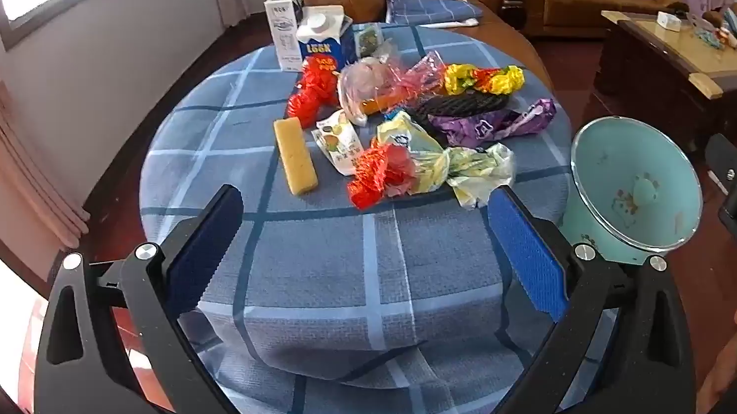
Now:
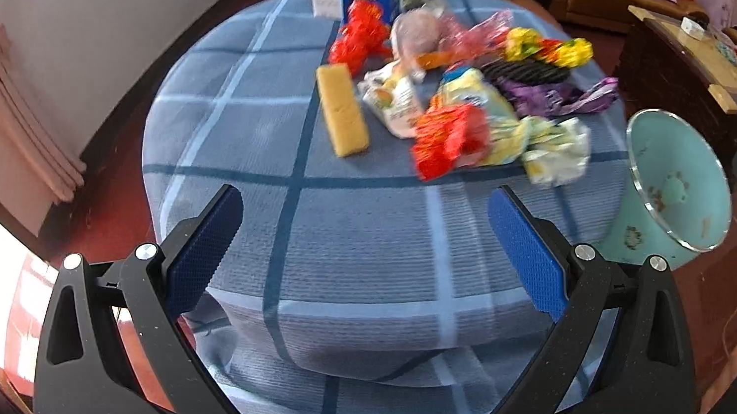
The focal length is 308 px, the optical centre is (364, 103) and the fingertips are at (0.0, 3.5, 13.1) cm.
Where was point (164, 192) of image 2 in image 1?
[158, 230]
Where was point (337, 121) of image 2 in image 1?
[290, 165]
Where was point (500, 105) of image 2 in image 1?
[426, 140]
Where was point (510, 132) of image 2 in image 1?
[432, 163]
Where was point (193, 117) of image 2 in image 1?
[180, 168]
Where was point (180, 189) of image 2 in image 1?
[171, 226]
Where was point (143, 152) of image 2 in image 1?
[140, 198]
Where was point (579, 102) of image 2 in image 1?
[513, 126]
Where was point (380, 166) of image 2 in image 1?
[327, 199]
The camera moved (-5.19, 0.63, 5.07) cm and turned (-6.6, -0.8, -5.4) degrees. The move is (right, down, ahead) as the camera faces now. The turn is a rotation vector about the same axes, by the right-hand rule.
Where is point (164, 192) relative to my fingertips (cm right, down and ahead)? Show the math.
Match in image 1: (158, 230)
Lens distortion: too large to triangulate
Estimated depth ≈ 21.2 cm
Right of the camera ≈ -17.0 cm
Down from the camera ≈ 7.6 cm
From the fingertips = (right, down, depth) − fingertips = (-17.0, 7.6, 21.2) − (0.0, 3.5, 13.1) = (-17.0, 4.1, 8.1) cm
Between the fingers? no
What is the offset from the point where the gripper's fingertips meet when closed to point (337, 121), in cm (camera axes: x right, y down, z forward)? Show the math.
Match in image 1: (290, 165)
Lens distortion: too large to triangulate
Estimated depth ≈ 25.6 cm
Right of the camera = (x − centre x) × depth / focal length = (337 − 364) × 25.6 / 308 = -2.2 cm
Down from the camera = (y − centre y) × depth / focal length = (121 − 103) × 25.6 / 308 = 1.5 cm
From the fingertips = (right, down, depth) − fingertips = (-2.2, 1.5, 25.6) − (0.0, 3.5, 13.1) = (-2.2, -2.0, 12.5) cm
Between the fingers? no
